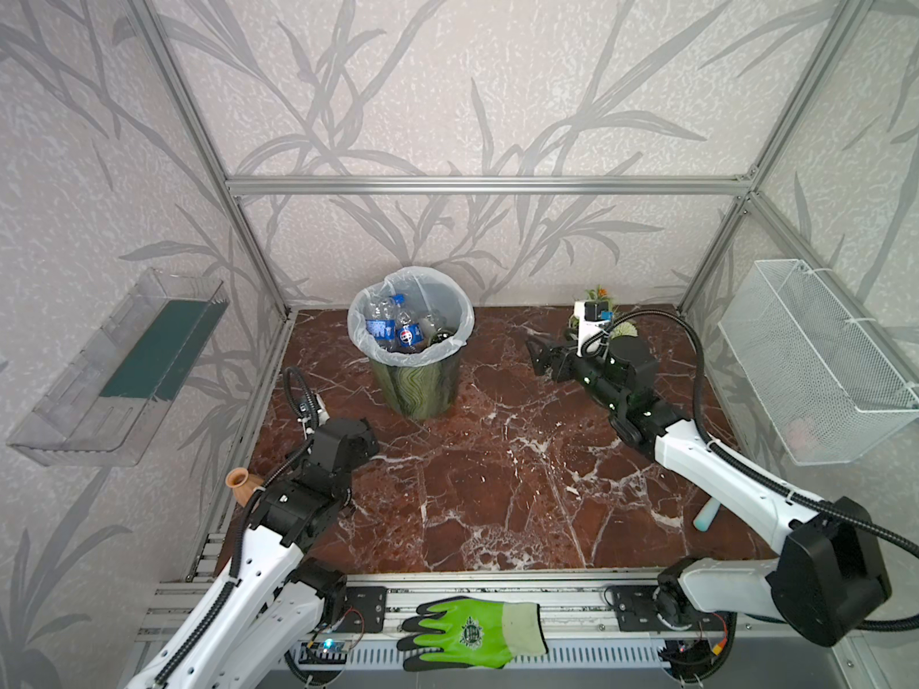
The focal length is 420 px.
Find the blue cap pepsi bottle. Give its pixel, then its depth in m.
(409, 335), 0.917 m
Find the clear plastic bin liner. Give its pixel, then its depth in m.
(425, 289), 0.946 m
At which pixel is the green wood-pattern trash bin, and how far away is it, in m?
(424, 392), 0.904 m
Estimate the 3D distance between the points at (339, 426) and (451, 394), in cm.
40.4
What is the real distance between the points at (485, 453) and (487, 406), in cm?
12.5
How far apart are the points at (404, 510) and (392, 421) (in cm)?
21.5
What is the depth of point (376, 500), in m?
0.880
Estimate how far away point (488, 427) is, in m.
0.989
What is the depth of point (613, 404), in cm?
64.8
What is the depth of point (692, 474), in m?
0.542
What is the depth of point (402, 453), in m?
0.947
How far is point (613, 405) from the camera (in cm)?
64.8
